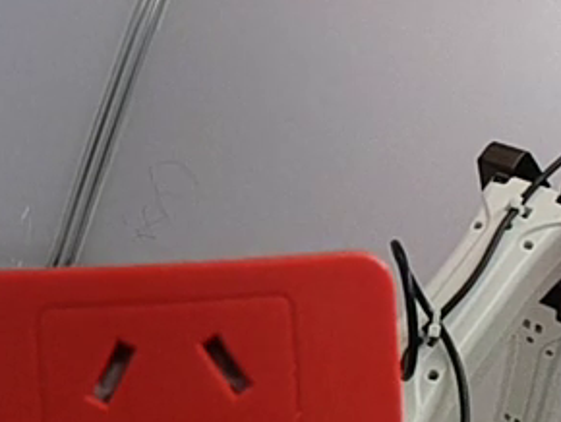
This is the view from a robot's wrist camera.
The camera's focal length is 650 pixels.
> As seen in the photo, which lies farther from the camera: point [49, 405] or point [236, 2]?
point [236, 2]
> Could you estimate how far point [465, 82] is from the camera, in mm? Leave out the unit.
851
> At what distance from the camera does point [295, 78] appear, in mm? Leave out the unit.
952
> So is point [484, 95] further from the camera than 1700 mm, would you say? Write 1 for yes and 0 for no.
0
